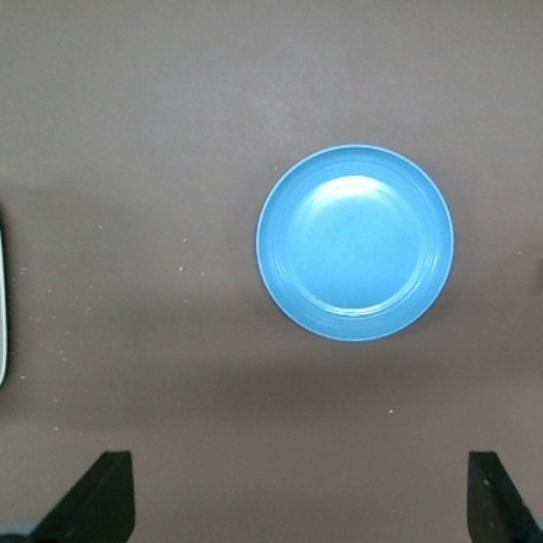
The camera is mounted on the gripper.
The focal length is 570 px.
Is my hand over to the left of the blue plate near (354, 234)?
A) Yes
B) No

A)

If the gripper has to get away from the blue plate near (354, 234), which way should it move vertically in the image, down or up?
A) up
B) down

B)

